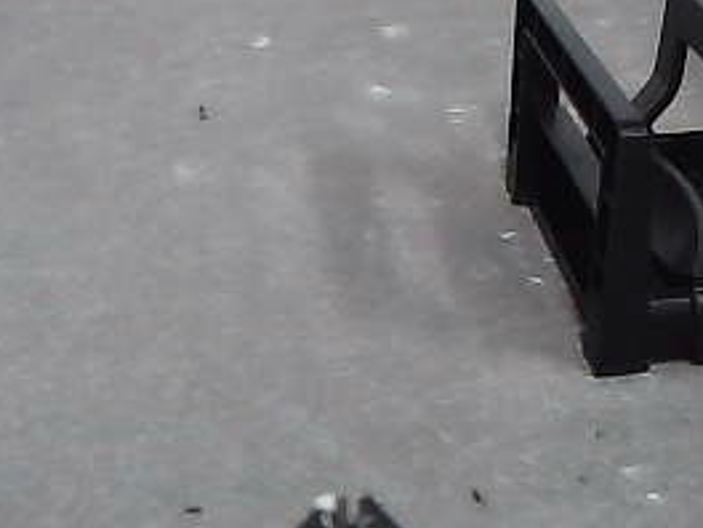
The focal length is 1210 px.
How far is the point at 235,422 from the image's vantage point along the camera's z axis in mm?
333

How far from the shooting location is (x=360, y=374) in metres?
0.35

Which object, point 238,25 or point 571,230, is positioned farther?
point 238,25

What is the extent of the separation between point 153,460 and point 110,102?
0.24 metres

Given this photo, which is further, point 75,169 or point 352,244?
point 75,169

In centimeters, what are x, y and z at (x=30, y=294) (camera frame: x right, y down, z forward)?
(-10.4, 1.0, 39.2)

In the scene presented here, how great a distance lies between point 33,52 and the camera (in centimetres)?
57.3

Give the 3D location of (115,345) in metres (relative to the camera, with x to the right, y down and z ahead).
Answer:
(-0.071, 0.025, 0.366)

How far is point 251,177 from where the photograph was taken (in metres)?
0.46

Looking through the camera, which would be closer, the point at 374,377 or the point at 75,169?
the point at 374,377

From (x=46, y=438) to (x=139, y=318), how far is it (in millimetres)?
60

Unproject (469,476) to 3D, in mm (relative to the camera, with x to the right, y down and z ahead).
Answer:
(31, 55, 312)

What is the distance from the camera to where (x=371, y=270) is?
1.311ft

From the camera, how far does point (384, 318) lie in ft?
1.23

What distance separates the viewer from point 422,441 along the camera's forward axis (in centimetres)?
32.4

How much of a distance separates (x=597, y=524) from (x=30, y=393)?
0.536 feet

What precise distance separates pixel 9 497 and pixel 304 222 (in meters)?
0.16

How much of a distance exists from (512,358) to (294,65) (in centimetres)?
24.0

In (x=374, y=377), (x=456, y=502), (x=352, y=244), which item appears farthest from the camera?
(x=352, y=244)

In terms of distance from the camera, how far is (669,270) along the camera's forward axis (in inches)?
13.84

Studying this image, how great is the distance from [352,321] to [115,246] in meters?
0.10

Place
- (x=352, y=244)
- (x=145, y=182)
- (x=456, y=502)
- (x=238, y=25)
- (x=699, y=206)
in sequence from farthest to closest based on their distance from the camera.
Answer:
(x=238, y=25)
(x=145, y=182)
(x=352, y=244)
(x=699, y=206)
(x=456, y=502)

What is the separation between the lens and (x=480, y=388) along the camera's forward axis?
0.34m
